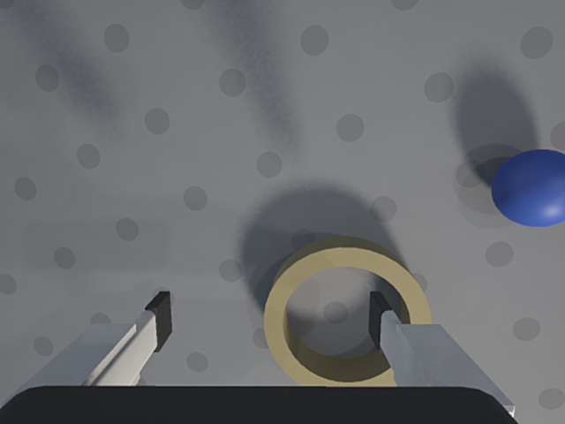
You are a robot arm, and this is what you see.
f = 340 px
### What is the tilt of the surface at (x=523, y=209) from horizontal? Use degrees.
51°

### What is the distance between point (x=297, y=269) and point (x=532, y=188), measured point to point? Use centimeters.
12.7 centimetres

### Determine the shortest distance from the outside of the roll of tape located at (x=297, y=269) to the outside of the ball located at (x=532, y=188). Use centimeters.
5.9 centimetres

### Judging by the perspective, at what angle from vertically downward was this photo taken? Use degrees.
13°

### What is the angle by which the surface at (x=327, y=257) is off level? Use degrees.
0°

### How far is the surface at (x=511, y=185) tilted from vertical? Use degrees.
27°

